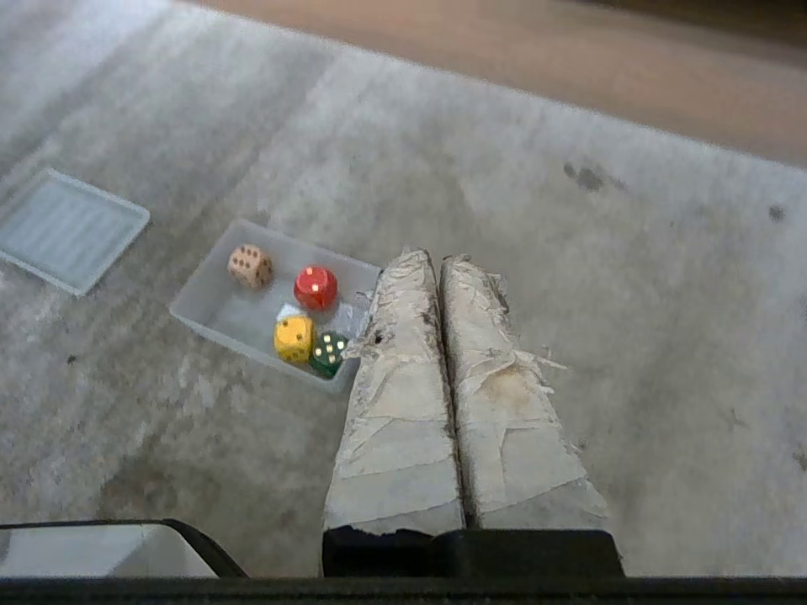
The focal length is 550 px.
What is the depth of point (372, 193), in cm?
92.4
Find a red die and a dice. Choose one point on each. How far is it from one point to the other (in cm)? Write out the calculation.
Red die: pixel (317, 283), depth: about 78.0 cm
Dice: pixel (250, 269), depth: about 80.8 cm
Offset across the image: about 10.6 cm
Depth offset = 80.8 - 78.0 = 2.8 cm
Straight-line distance = sqrt(offset across the image^2 + depth offset^2) = sqrt(10.6^2 + 2.8^2) = 11.0 cm
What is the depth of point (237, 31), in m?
1.193
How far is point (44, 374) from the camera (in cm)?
81.0
